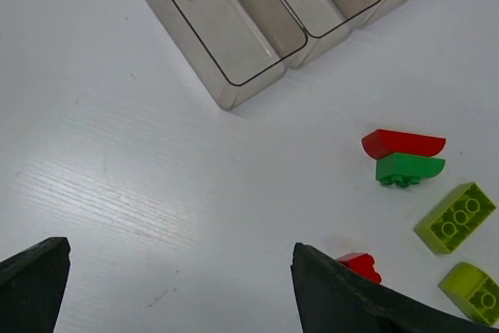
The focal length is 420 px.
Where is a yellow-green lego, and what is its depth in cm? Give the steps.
Position in the image: (464, 210)
Edges: (427, 245), (483, 192)
Size in pixels = sqrt((483 - 427)^2 + (245 - 192)^2) = 77 px
True size: about 6.9 cm
Depth = focal length * true size / size in pixels = 420 * 6.9 / 77 = 37.6 cm
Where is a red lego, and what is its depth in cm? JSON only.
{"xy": [382, 142], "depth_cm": 35.8}
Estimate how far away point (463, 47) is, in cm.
40.8
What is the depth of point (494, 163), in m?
0.395
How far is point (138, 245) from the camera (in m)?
0.362
